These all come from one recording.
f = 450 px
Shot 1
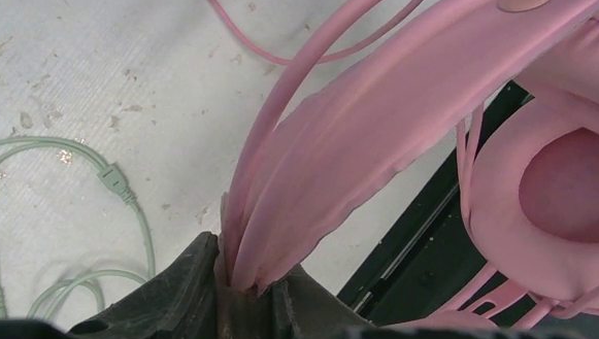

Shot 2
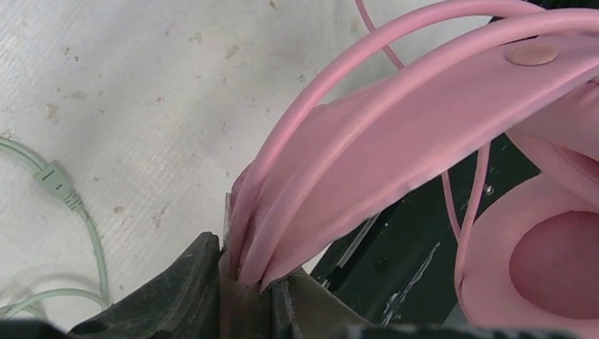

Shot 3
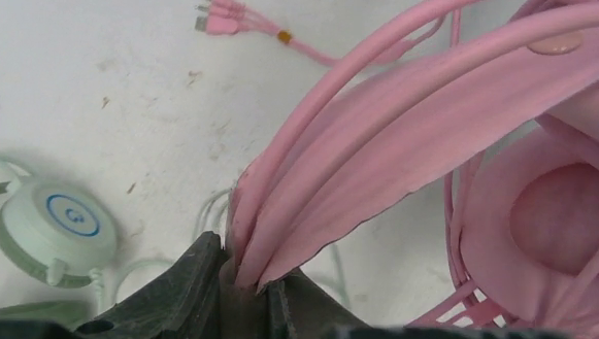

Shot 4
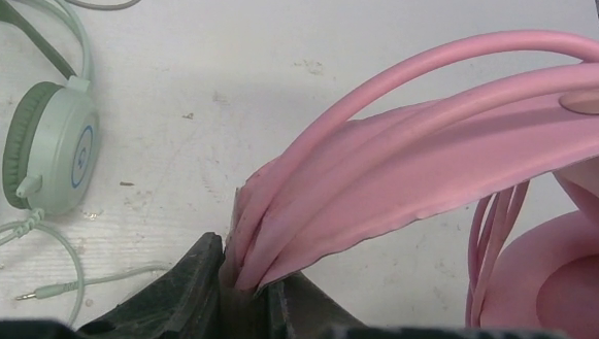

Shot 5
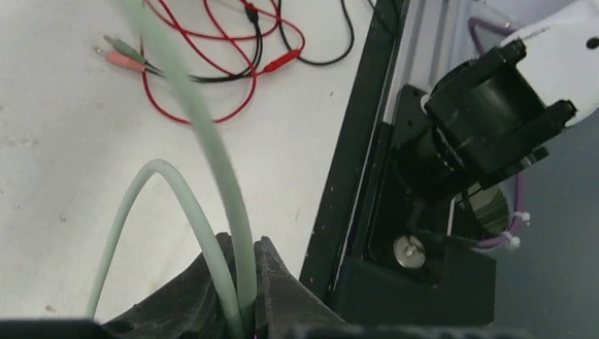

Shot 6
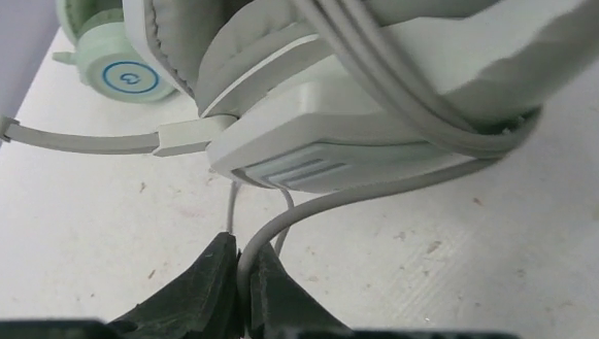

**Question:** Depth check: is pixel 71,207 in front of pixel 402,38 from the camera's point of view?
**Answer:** nope

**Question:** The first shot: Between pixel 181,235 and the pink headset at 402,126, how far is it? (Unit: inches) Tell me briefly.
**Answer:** Just about 9.7 inches.

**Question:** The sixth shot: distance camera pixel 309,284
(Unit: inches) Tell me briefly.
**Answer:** That's 14.0 inches.

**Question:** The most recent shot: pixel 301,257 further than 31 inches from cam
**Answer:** nope

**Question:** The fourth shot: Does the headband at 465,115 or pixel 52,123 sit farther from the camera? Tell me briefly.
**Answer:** The farther one is pixel 52,123.

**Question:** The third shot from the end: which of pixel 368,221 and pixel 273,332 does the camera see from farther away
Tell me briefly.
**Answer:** Probably pixel 368,221.

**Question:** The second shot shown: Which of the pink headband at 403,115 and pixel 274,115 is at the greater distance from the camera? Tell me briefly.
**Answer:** Pixel 274,115 lies farther out.

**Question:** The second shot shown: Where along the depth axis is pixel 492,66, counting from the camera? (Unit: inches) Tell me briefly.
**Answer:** Somewhere near 4.3 inches.

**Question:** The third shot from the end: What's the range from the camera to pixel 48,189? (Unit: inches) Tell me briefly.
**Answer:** Its depth is about 11.9 inches.

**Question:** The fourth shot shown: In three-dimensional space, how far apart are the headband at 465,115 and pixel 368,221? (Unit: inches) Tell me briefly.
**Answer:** Straight line: 1.2 inches.

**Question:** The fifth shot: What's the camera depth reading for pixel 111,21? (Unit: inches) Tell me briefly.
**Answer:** Pixel 111,21 sits about 15.1 inches away.

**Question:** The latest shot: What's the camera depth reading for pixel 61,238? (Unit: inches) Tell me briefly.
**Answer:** About 20.4 inches from the camera.

